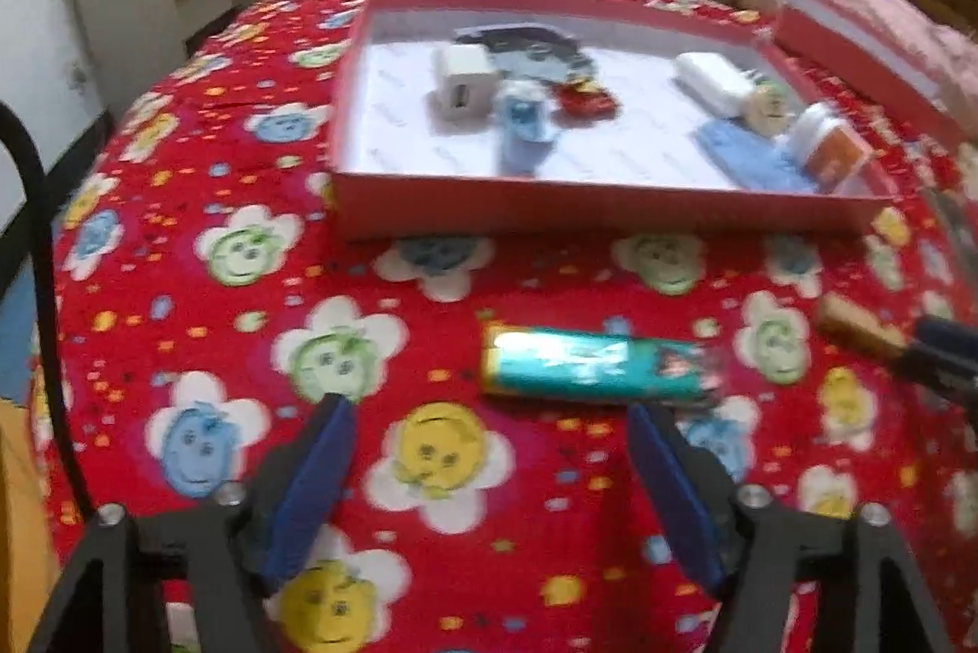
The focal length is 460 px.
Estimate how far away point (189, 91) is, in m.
0.208
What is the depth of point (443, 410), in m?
0.130
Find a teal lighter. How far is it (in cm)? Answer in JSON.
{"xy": [534, 363], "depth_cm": 12.9}
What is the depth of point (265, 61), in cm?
23.1
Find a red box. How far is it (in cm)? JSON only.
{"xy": [377, 204], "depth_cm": 14.4}
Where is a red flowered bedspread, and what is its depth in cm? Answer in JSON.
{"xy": [493, 585], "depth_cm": 10.2}
